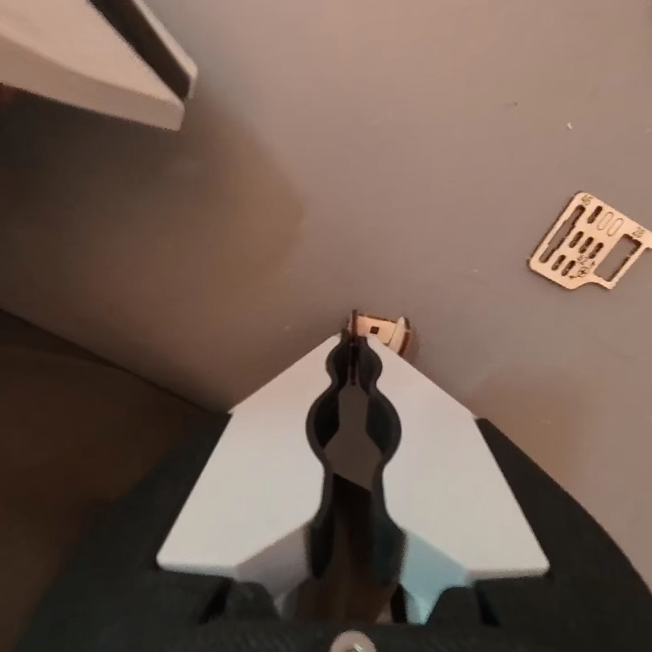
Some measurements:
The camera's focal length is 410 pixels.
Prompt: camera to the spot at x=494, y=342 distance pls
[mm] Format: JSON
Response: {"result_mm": 162}

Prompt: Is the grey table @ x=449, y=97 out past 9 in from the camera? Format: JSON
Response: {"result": false}

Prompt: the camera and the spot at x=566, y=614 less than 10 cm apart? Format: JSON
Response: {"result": true}

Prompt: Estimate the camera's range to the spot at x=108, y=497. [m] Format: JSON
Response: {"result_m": 0.140}

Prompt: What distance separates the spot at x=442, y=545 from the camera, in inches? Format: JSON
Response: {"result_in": 2.4}

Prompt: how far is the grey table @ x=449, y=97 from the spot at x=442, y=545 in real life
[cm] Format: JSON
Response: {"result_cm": 12.5}

